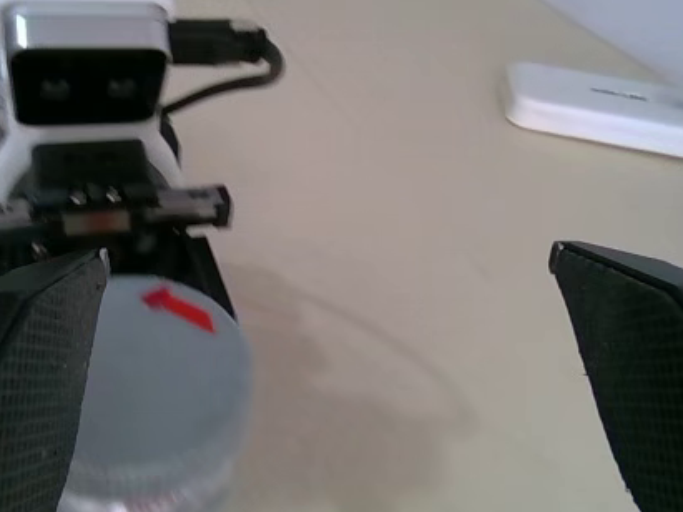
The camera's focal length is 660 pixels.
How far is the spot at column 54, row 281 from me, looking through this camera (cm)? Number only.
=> 8.0
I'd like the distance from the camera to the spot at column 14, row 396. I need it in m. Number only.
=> 0.067
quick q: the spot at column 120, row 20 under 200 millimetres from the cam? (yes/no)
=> yes
